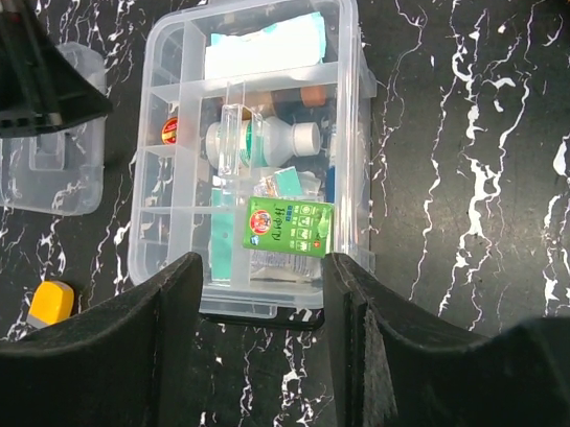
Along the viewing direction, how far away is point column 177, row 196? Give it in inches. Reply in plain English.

The z-distance from the camera to point column 177, row 196 is 11.4 in.

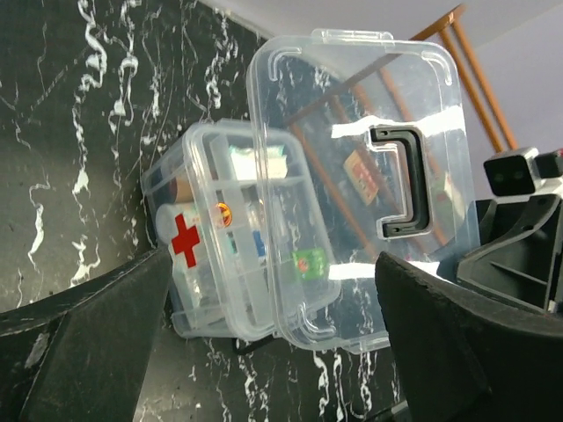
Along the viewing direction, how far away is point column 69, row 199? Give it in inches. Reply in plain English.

The z-distance from the camera to point column 69, row 199 is 13.8 in.

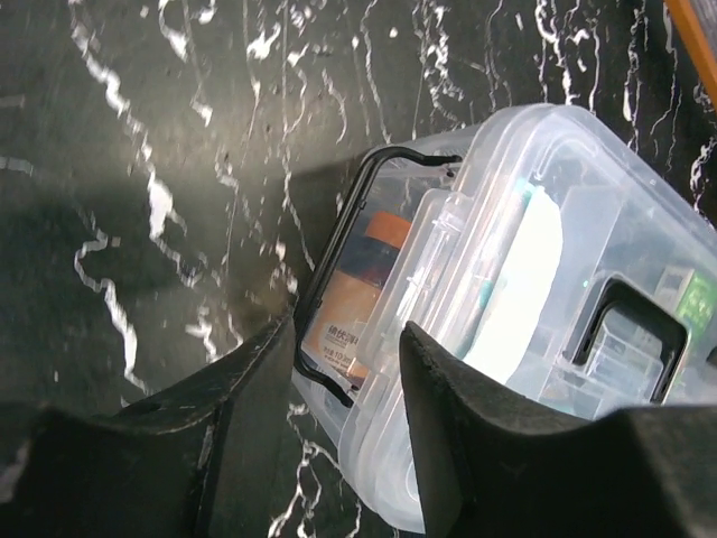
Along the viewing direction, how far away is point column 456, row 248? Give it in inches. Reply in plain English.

The z-distance from the camera to point column 456, row 248 is 5.8 in.

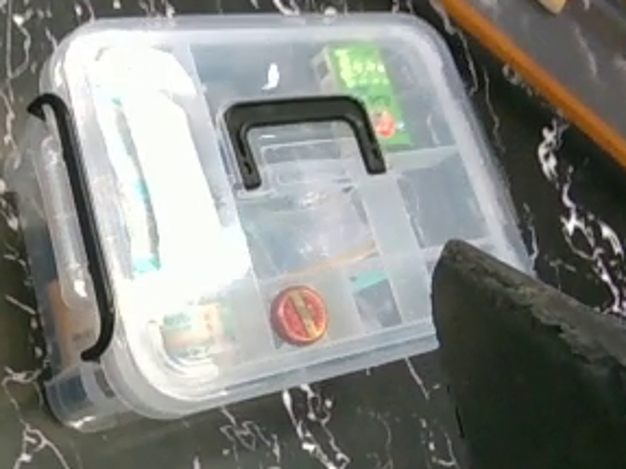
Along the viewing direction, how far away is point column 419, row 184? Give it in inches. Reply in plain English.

The z-distance from the camera to point column 419, row 184 is 16.5 in.

